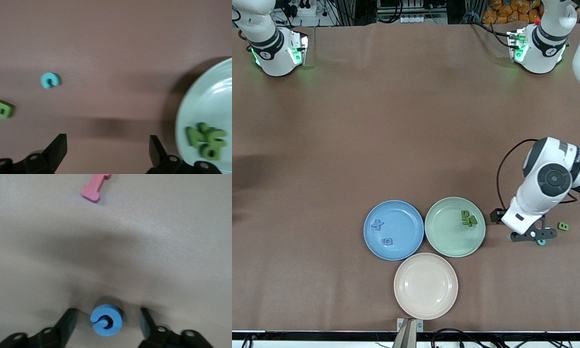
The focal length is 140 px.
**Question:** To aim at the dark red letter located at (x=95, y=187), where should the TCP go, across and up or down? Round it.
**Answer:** 1 cm to the left / 13 cm up

